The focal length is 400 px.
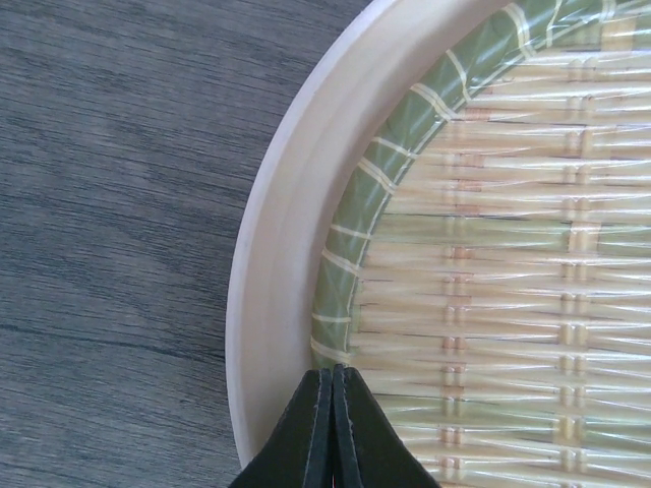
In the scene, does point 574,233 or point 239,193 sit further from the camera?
point 239,193

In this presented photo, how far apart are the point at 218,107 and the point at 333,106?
4.3 centimetres

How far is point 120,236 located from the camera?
112mm

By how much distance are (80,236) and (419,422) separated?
0.104 metres

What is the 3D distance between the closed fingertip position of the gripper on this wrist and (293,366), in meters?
0.011

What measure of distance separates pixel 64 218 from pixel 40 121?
1.11 inches

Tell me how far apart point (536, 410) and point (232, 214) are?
0.096 metres

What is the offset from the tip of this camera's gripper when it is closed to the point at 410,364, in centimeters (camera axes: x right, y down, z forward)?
(1.9, -0.6, 0.4)

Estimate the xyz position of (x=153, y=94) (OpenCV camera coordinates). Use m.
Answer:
(-0.052, -0.045, 0.116)

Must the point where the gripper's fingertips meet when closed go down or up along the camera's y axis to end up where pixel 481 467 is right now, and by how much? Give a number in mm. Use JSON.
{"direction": "down", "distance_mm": 20}

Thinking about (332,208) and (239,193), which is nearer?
(332,208)

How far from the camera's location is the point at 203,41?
119 mm

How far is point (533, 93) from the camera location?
93mm

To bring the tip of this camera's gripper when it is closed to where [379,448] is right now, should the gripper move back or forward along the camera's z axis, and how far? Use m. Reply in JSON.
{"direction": "back", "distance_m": 0.038}

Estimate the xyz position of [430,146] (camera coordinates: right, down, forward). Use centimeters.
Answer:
(2.4, -2.4, 9.5)

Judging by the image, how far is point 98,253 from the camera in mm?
111

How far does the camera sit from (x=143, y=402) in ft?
0.361

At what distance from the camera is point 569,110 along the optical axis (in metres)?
0.093

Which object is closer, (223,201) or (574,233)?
(574,233)

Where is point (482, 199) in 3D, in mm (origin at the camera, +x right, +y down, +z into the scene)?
(37, -12, 96)

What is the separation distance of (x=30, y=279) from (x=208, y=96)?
0.234 feet

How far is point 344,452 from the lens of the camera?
58mm

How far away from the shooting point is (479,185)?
96 mm

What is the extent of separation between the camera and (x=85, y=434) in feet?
0.351

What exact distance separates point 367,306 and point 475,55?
0.064 m
